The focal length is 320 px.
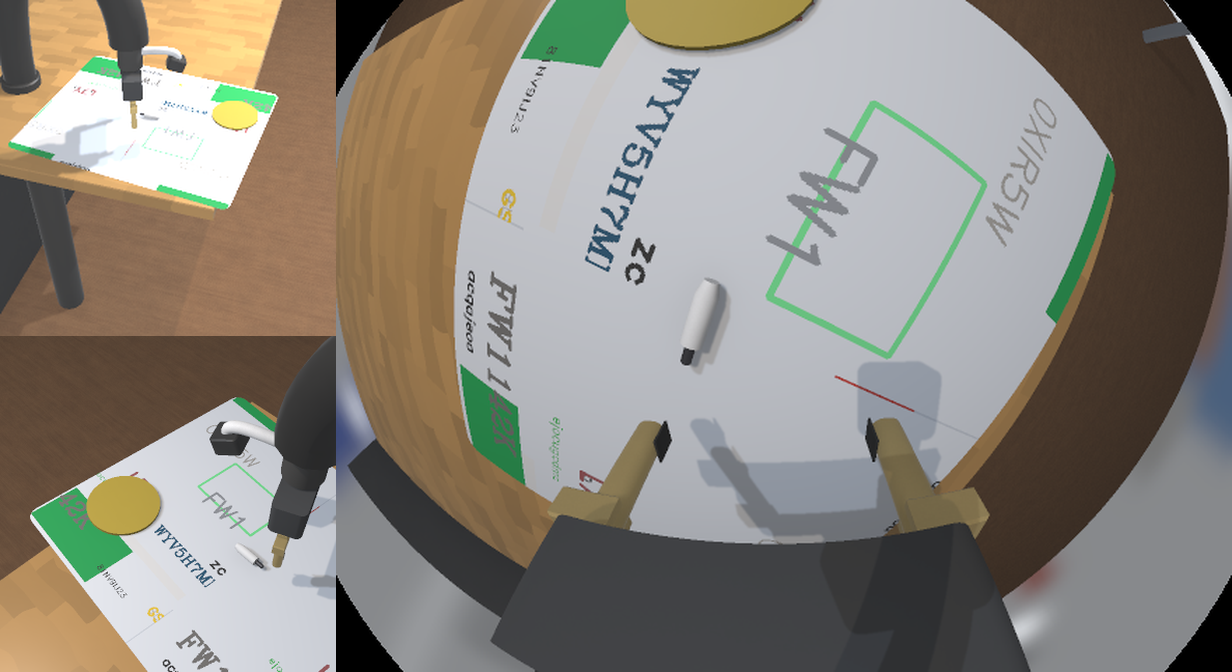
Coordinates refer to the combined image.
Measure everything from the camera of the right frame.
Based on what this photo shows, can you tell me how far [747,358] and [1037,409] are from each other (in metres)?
1.773

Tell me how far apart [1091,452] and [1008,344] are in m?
2.718

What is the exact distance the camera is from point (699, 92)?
107 millimetres

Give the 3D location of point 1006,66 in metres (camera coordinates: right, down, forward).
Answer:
(0.120, -0.146, 0.095)

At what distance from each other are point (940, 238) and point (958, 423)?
0.115m

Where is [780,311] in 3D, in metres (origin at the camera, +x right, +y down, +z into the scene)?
(-0.002, -0.011, 0.145)

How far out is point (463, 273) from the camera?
12.9cm

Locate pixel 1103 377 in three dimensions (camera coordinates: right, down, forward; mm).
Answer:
(1964, 254, 1214)

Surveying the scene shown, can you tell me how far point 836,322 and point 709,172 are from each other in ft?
0.295

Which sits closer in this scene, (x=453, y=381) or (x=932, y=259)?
(x=932, y=259)

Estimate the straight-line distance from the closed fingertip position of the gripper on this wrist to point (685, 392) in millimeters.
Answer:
59

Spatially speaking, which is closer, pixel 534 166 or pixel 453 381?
pixel 534 166

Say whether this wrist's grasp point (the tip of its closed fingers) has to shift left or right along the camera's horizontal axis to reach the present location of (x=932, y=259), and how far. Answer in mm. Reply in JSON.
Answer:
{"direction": "right", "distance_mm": 79}

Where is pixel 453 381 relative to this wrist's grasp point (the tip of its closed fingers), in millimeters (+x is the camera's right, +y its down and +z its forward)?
(-273, 0, 37)

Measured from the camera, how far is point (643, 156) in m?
0.117

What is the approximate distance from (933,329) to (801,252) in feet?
0.258

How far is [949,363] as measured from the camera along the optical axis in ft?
0.516

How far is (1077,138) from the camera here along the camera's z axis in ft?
0.347

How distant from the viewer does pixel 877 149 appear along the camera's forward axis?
4.66 inches

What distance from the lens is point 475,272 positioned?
130 millimetres

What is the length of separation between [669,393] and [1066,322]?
0.824 ft

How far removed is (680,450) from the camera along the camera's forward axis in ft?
0.574

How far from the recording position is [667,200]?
0.411 feet

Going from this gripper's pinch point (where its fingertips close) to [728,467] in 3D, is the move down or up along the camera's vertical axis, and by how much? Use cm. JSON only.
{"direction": "down", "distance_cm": 4.1}

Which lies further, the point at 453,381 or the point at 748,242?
the point at 453,381
